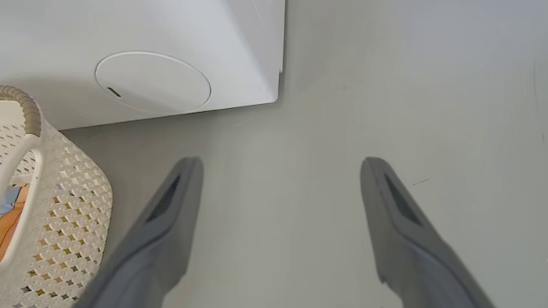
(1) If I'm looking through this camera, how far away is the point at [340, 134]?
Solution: 38.2 cm
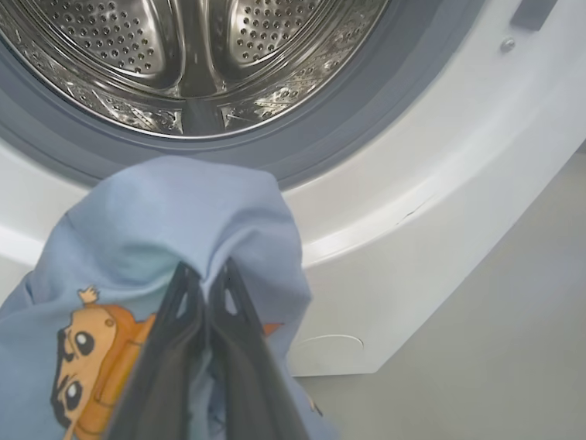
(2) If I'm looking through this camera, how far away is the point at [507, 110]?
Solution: 28.8 cm
